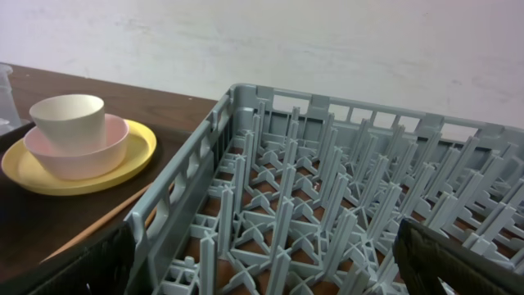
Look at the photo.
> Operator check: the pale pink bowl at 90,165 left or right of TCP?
left
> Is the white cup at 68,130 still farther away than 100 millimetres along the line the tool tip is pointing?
yes
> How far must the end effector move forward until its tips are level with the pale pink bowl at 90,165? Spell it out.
two hundred fourteen millimetres
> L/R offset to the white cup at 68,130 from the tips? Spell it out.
left two hundred twenty millimetres
